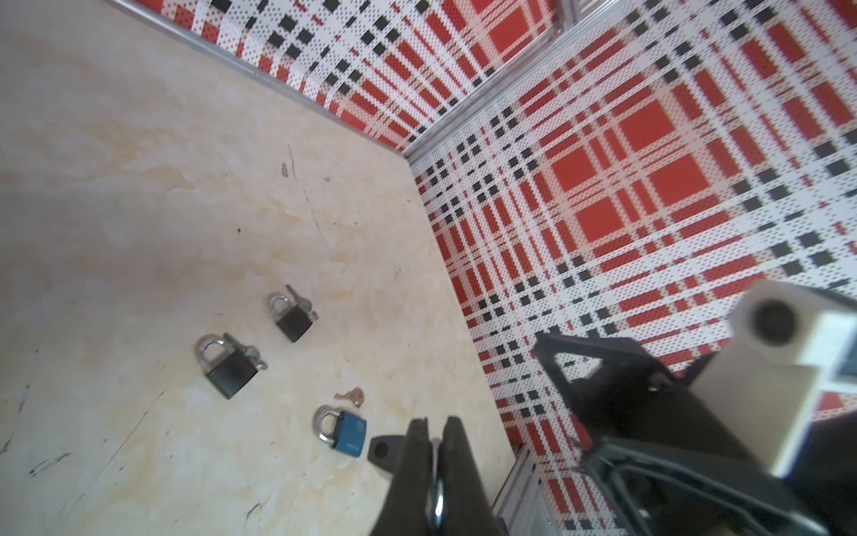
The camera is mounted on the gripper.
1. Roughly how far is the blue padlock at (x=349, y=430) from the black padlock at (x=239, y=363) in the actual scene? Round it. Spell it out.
five inches
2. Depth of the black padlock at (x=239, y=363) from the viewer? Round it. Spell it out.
eleven inches
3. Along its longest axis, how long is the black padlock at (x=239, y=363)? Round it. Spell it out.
two inches
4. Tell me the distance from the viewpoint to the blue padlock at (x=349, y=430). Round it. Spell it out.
thirteen inches
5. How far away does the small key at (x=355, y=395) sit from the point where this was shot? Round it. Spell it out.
fifteen inches
